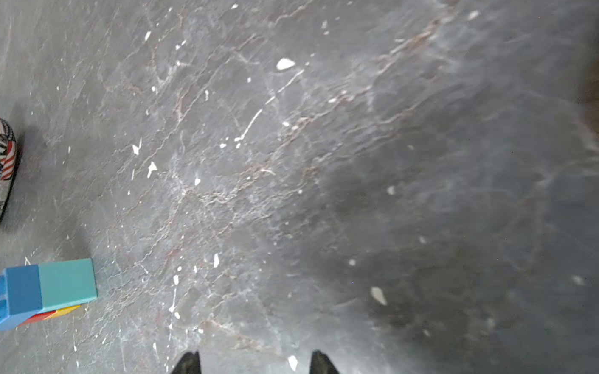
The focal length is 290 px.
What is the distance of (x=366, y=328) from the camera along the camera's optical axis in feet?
0.38

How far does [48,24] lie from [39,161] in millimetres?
139

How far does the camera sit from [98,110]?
221 millimetres

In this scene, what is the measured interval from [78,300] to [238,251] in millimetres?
156

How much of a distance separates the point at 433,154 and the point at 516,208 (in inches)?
1.12

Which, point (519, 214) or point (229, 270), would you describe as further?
point (229, 270)

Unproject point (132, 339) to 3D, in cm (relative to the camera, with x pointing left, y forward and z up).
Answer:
(11.9, 18.2, -10.2)

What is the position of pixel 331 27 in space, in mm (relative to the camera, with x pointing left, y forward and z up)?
(-13, 132, 65)

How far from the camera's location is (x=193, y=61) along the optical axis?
0.560 ft

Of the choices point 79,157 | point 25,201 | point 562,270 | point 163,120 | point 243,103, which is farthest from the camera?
point 25,201

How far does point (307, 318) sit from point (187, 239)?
0.09 meters

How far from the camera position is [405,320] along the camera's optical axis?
0.11 m

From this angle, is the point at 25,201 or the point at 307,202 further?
the point at 25,201

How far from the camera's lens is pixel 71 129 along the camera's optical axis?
24.2 centimetres

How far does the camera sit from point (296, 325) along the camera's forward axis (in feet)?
0.42

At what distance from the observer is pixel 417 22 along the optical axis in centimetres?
11.6

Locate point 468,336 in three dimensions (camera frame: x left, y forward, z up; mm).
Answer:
(-55, 102, -46)

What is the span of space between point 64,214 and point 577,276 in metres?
0.34

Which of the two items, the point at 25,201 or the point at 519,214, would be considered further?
the point at 25,201

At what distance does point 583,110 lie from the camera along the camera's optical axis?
0.10m

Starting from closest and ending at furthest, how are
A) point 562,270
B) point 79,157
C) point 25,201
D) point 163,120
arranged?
point 562,270
point 163,120
point 79,157
point 25,201

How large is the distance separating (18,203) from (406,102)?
42.4cm

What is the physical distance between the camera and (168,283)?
0.17 metres
